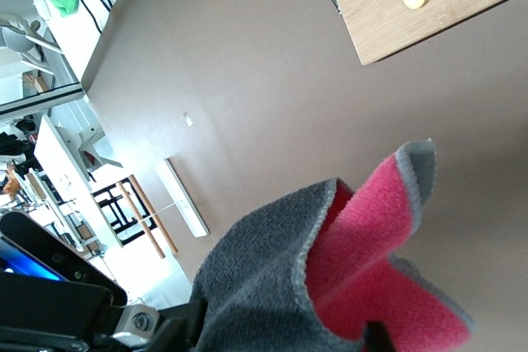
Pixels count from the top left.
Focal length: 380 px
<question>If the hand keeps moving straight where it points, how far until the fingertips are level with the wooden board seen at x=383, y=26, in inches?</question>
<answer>9.3 in.</answer>
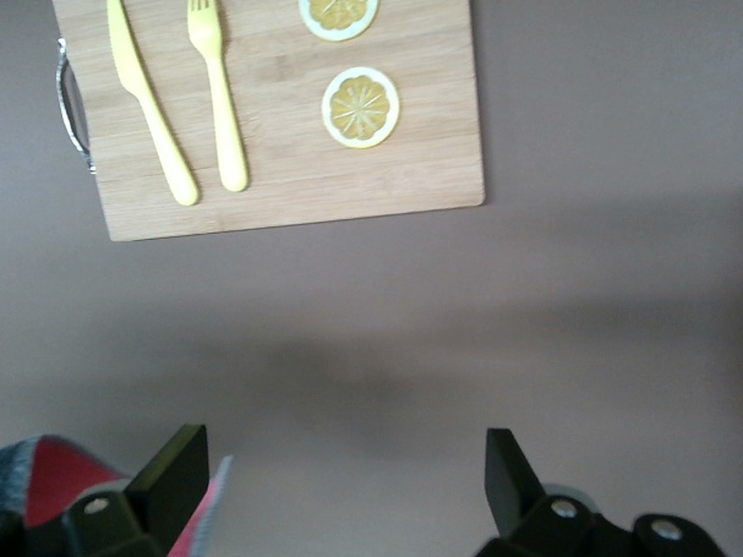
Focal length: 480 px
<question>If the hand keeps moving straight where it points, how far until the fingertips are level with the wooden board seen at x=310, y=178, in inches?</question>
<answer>9.1 in.</answer>
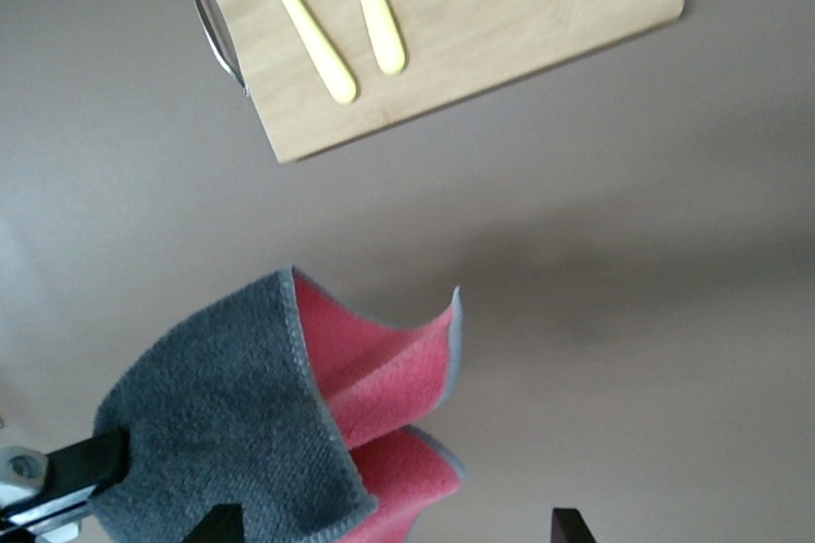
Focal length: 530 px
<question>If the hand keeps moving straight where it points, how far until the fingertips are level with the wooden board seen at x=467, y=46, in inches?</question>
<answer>9.6 in.</answer>
